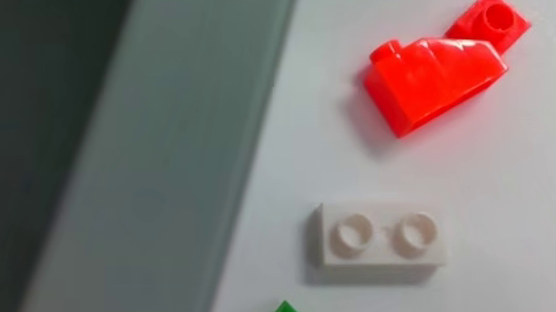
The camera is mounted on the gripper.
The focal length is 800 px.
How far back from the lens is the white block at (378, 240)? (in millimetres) 200 mm
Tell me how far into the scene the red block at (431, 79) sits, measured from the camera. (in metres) 0.21 m
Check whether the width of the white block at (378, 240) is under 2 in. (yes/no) yes
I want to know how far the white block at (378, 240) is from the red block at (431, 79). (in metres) 0.04 m
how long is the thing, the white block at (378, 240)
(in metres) 0.03 m
